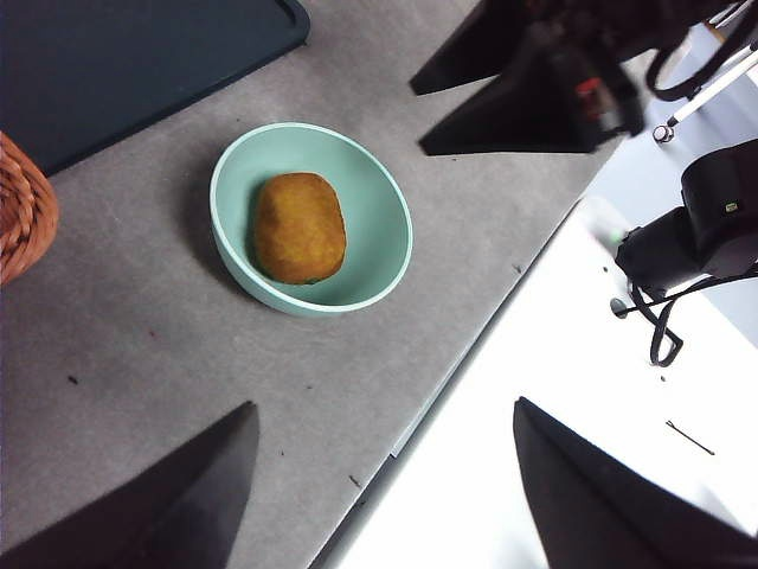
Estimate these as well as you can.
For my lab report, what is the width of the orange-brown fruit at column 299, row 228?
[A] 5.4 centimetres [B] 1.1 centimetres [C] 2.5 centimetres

A

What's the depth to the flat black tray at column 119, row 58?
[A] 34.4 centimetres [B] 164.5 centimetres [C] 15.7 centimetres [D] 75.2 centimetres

A

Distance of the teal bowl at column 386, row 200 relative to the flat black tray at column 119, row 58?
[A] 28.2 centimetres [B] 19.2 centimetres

B

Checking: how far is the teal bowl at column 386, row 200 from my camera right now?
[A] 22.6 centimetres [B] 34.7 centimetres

B

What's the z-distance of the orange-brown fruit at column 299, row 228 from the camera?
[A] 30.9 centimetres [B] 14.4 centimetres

A

